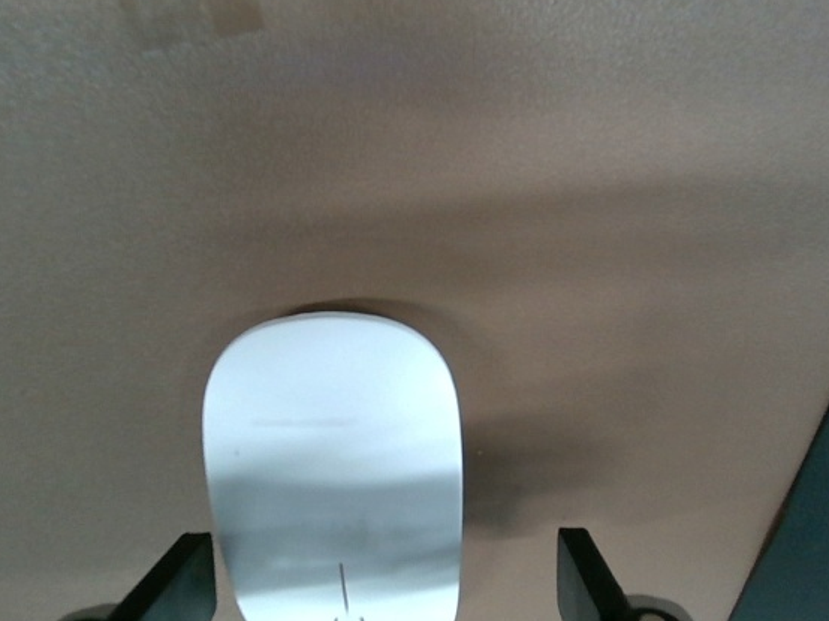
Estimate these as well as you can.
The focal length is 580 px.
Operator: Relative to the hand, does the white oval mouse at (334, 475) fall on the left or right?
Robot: Left
